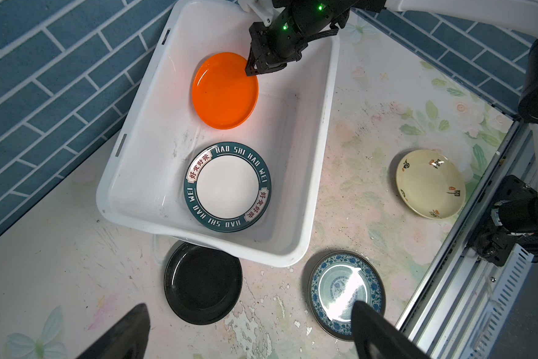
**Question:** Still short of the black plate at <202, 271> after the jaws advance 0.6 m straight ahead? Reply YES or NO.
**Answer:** NO.

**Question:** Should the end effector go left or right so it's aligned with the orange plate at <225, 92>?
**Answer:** It's left for the orange plate at <225, 92>.

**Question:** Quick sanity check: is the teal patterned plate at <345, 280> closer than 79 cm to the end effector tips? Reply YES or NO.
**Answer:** YES.

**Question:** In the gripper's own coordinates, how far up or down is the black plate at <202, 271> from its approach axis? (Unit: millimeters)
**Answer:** You'd move 225 mm down.

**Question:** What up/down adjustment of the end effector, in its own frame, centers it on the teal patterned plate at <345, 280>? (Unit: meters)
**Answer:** Go 0.246 m down.

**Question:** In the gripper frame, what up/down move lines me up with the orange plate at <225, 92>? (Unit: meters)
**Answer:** Move the gripper 0.067 m up.

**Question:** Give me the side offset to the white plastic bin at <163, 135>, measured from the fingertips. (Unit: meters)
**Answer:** 0.163 m to the left, approximately.

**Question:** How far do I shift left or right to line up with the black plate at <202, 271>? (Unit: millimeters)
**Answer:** 87 mm to the left or so.

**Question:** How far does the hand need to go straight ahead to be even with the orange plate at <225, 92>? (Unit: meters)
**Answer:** 0.440 m forward.

